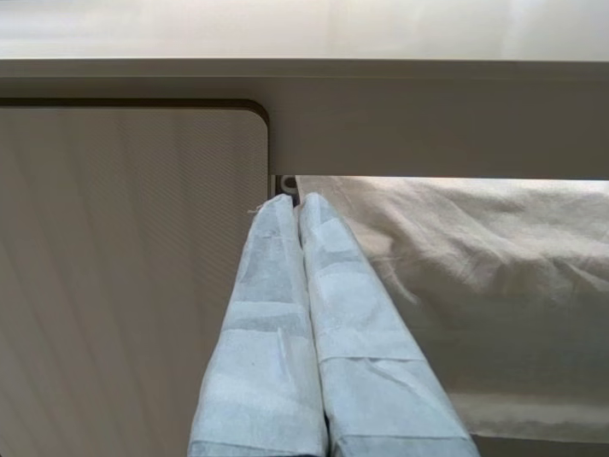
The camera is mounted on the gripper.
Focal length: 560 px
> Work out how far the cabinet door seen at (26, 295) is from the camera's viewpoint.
Relative to the camera, the cabinet door seen at (26, 295) sits at a depth of 545 mm.
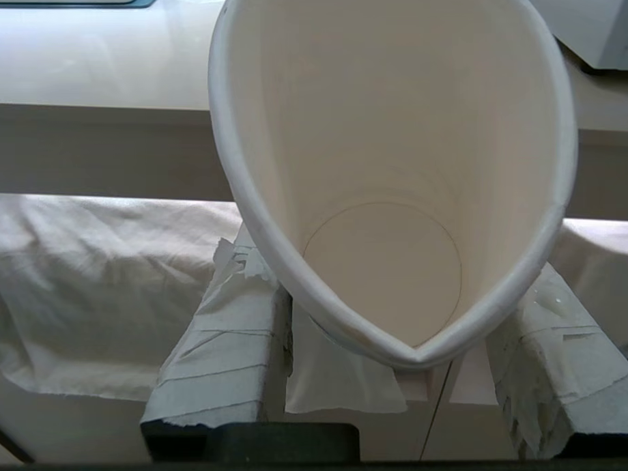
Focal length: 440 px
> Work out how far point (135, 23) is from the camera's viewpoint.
Relative to the camera, point (135, 23) sits at a depth of 565 mm.
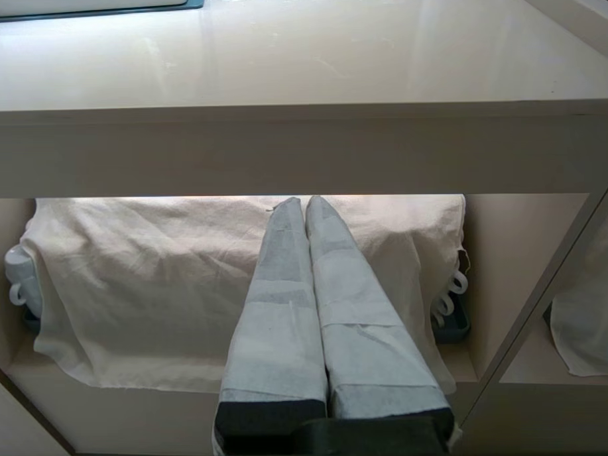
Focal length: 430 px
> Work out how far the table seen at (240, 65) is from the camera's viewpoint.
Relative to the camera, the table seen at (240, 65) sits at a depth of 435 mm.
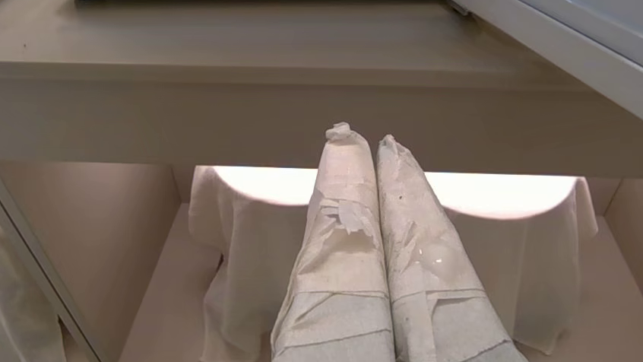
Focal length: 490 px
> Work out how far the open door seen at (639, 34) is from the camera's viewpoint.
Relative to the camera, the open door seen at (639, 34) sits at a depth of 249 mm.
